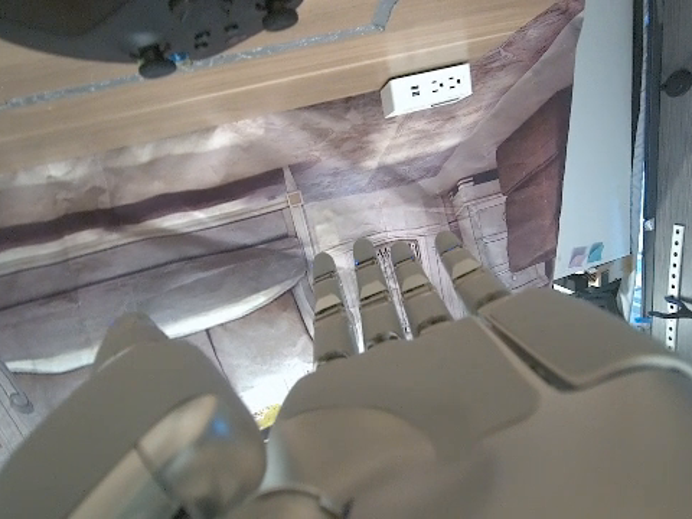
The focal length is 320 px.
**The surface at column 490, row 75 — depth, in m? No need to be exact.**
It's 0.61m away.

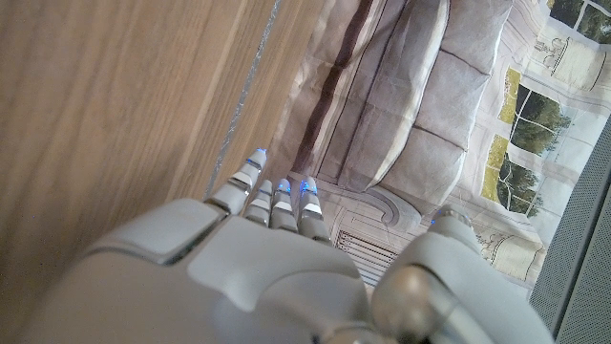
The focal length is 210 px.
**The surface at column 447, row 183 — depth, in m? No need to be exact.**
It's 0.51m away.

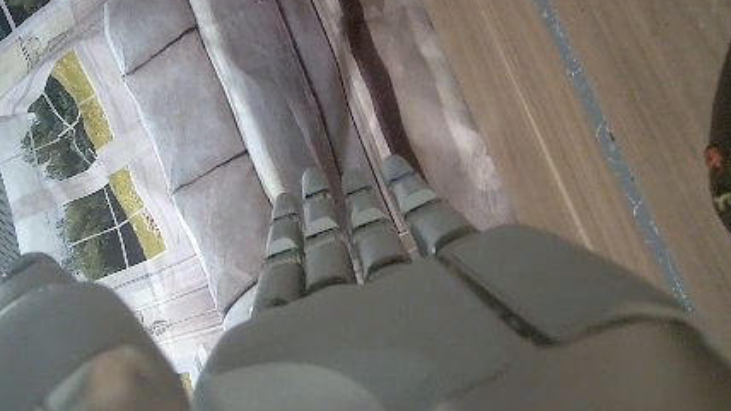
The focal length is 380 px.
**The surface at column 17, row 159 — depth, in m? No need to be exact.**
It's 0.63m away.

